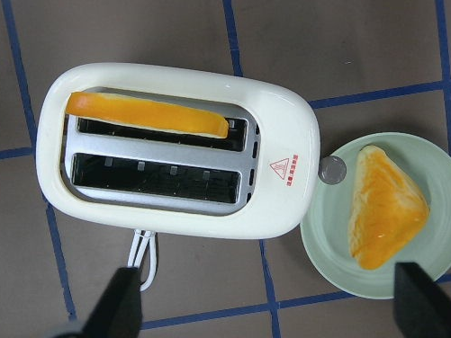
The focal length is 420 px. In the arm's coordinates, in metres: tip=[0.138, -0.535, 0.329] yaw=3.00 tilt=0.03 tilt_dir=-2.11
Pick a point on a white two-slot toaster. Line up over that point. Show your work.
White two-slot toaster: pixel (244, 185)
Going straight down, the gripper lands at: (246, 182)
Gap right in the image ≈ -0.002 m
Gap up in the image ≈ -0.003 m
Image right, in the arm's axes = (cos(yaw), sin(yaw)) = (cos(3.00), sin(3.00)) = (-0.990, 0.141)
Image up, in the arm's axes = (-sin(yaw), cos(yaw)) = (-0.141, -0.990)
Move = gap right × image right + gap up × image up = -0.002 × (-0.990, 0.141) + (-0.003) × (-0.141, -0.990) = (0.002, 0.003) m
New position = tip + move = (0.138, -0.535) + (0.002, 0.003) = (0.140, -0.532) m
Distance to move = √(0.002² + 0.003²) = 0.004 m
Already lined up (within 0.02 m)? 0.004 < 0.02, so yes
